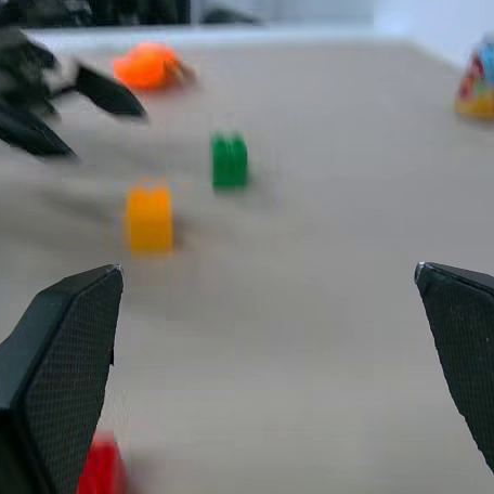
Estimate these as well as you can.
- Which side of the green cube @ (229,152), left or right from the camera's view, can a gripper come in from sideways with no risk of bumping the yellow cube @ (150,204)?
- Right
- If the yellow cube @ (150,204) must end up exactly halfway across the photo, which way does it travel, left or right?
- Right
